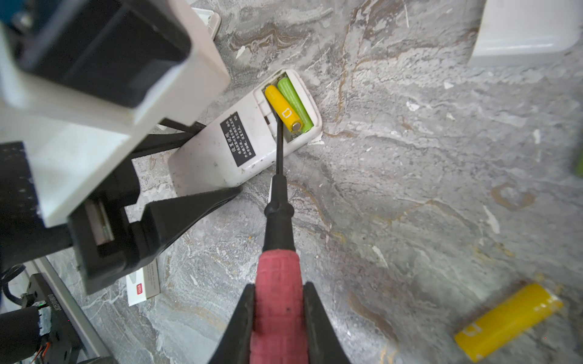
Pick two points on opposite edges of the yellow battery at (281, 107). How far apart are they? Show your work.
Physical span ≈ 3.8 cm
Opposite edges: (266, 88), (299, 130)
Span in pixels = √((299 − 266)² + (130 − 88)²) = 53 px
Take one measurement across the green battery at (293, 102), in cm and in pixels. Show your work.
Physical span ≈ 4.0 cm
Opposite edges: (281, 79), (308, 130)
Span in pixels = √((308 − 281)² + (130 − 79)²) = 58 px
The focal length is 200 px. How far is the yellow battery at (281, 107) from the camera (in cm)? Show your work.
Distance from the camera = focal length × physical span ÷ span in pixels = 200 × 3.8 ÷ 53 = 14.3 cm
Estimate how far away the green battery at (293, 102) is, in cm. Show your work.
Distance from the camera = focal length × physical span ÷ span in pixels = 200 × 4.0 ÷ 58 = 13.8 cm
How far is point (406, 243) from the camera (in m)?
0.116
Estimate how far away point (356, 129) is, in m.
0.137
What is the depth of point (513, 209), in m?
0.098
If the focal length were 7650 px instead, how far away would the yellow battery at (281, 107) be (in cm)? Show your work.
Distance from the camera = focal length × physical span ÷ span in pixels = 7650 × 3.8 ÷ 53 = 548.5 cm
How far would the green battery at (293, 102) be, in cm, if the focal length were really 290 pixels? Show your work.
Distance from the camera = focal length × physical span ÷ span in pixels = 290 × 4.0 ÷ 58 = 20.0 cm
